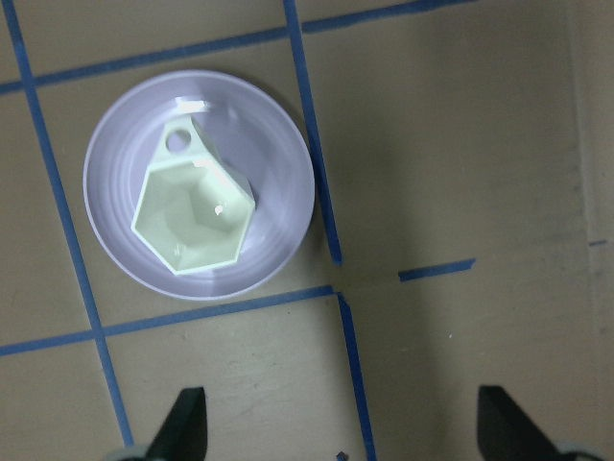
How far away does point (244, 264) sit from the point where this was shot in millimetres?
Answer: Point (244, 264) sits about 413 millimetres away.
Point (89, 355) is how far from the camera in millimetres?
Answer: I'd estimate 435 millimetres.
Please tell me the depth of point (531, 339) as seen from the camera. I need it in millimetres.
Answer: The depth is 437 millimetres.
